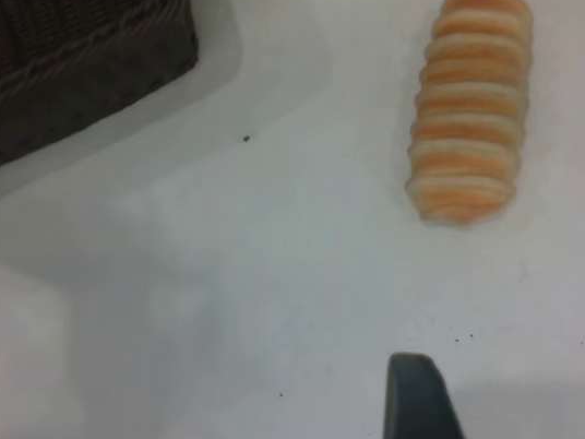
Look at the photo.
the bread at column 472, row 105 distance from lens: 39 cm
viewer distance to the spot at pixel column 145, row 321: 44 cm
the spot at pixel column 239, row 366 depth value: 42 cm
